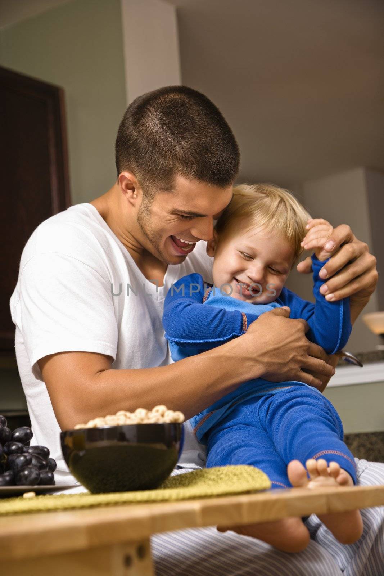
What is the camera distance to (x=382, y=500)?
2.23 ft

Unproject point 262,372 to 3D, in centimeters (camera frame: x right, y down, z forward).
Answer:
(14, 17, 129)

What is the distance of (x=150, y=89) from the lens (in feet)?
11.7

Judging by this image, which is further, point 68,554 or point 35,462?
point 35,462

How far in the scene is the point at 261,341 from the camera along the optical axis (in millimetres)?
1303

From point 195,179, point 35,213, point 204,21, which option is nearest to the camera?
point 195,179

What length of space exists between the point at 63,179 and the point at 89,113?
1.51 feet

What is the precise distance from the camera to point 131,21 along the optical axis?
11.5 feet

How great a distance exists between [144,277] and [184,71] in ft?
10.1

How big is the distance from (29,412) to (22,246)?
5.60ft

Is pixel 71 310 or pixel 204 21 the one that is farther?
pixel 204 21

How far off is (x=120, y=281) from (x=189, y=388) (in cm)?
41

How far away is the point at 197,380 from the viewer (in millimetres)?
1221

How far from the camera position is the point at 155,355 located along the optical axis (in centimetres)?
159

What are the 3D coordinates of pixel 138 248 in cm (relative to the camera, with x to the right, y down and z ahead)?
(-14, -10, 169)

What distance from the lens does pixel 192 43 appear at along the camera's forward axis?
4012 mm

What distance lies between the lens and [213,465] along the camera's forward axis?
116 cm

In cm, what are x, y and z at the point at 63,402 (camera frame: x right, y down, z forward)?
(-24, 21, 118)

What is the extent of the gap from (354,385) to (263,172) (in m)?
3.72

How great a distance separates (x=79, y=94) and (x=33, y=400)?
243 cm

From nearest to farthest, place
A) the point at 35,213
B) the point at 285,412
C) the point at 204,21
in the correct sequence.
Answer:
the point at 285,412 → the point at 35,213 → the point at 204,21

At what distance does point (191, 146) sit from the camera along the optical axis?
152 cm

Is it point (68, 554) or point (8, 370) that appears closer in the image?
point (68, 554)
